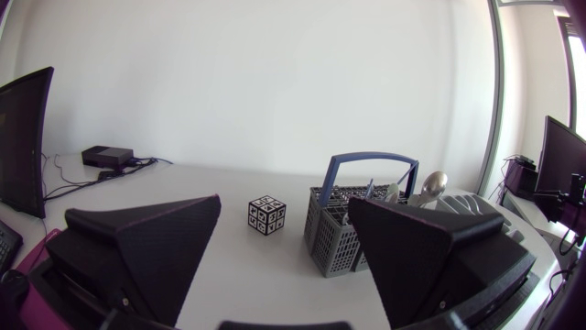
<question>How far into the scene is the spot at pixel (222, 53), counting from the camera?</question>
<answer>Roughly 68.8 cm from the viewpoint.</answer>
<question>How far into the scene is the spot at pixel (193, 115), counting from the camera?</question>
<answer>Roughly 73.7 cm from the viewpoint.</answer>
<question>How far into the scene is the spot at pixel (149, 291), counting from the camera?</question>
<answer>Roughly 4.8 cm from the viewpoint.</answer>
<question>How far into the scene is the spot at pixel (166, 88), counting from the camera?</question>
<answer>Roughly 69.9 cm from the viewpoint.</answer>
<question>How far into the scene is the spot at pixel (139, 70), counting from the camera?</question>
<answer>Roughly 66.5 cm from the viewpoint.</answer>
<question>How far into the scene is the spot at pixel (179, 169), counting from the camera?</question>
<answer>Roughly 72.0 cm from the viewpoint.</answer>
